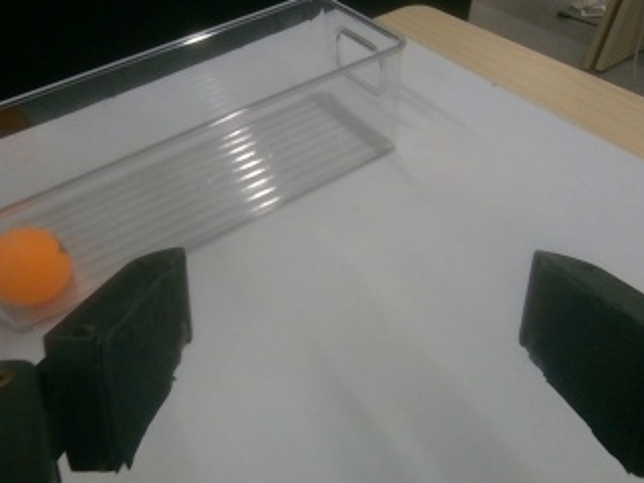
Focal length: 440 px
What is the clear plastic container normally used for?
Storing and organizing items
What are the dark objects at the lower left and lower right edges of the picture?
They look like the fingers of the gripper.
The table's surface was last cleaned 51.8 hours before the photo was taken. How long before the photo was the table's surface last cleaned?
It was last cleaned 51.8 hours before the photo.
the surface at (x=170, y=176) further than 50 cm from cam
No
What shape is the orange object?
The orange object is round, like a ball.
